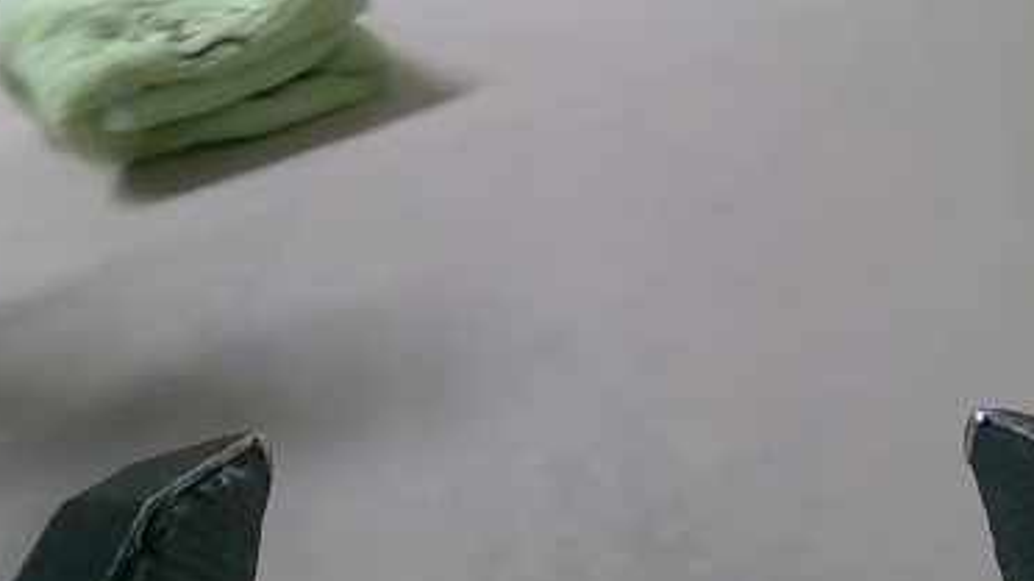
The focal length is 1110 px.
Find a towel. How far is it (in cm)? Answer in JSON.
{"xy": [148, 51], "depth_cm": 43.4}
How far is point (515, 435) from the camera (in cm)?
27.2
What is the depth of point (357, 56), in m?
0.491
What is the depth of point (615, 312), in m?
0.313
